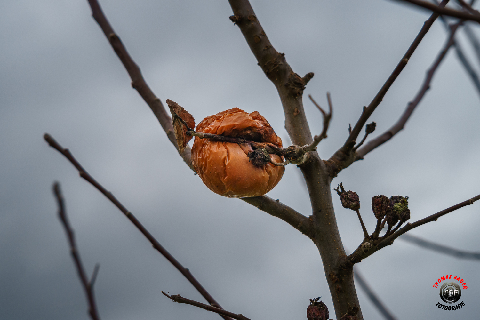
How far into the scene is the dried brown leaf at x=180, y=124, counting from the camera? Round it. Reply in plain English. Approximately 23 centimeters.
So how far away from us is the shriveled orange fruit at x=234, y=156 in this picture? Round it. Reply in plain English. It's roughly 24 centimeters from the lens.
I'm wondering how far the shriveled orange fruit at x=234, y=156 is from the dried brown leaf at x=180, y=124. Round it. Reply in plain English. Somewhere around 4 centimeters.
